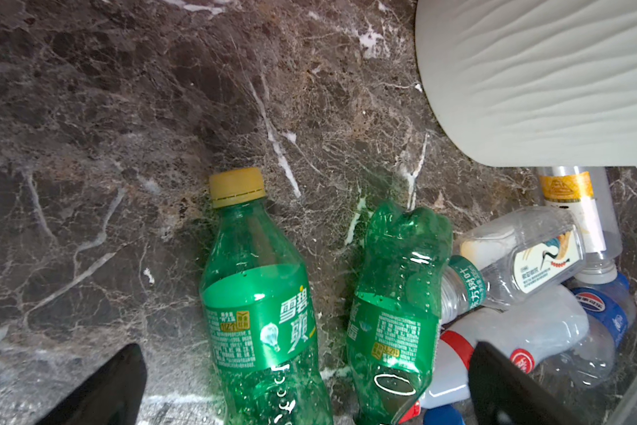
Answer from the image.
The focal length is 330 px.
What depth does the camera see the blue label at pixel (595,301) at? I need it in inches. A rough figure will do. Answer in JSON.
Answer:
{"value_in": 14}
Pick whichever of the yellow label at pixel (563,188) and the green bottle at pixel (256,290) is closer to the fingertips. Answer in JSON.
Answer:
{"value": "green bottle"}
I need to line up with the blue label at pixel (595,301). How far sideways? I need it in inches. A rough figure will do. Answer in JSON. Positive means right.
Answer:
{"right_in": 12}
